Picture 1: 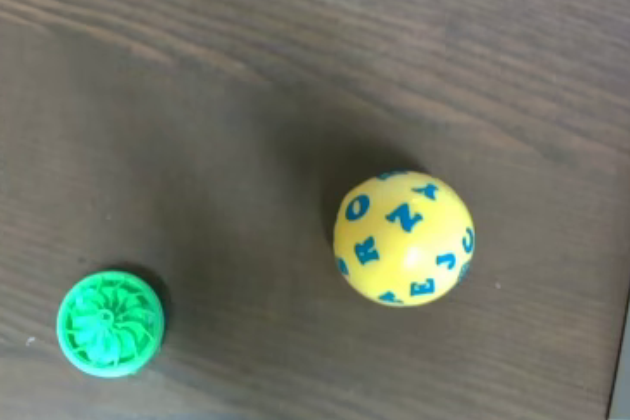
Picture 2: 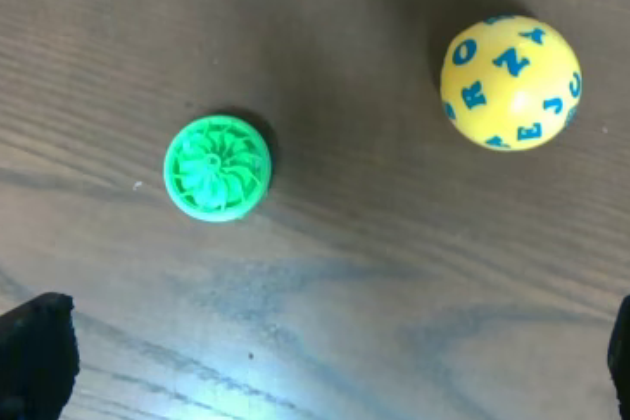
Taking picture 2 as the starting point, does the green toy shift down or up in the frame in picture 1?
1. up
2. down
2. down
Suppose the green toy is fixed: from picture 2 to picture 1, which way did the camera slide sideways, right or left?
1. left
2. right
2. right
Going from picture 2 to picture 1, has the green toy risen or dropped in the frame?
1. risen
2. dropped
2. dropped
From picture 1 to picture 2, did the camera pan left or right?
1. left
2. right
1. left
